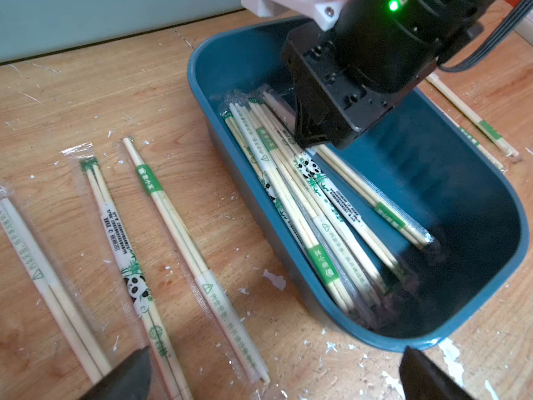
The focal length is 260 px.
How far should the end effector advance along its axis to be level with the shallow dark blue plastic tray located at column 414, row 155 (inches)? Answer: 6.4 in
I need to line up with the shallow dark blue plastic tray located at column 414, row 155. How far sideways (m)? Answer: 0.124 m right
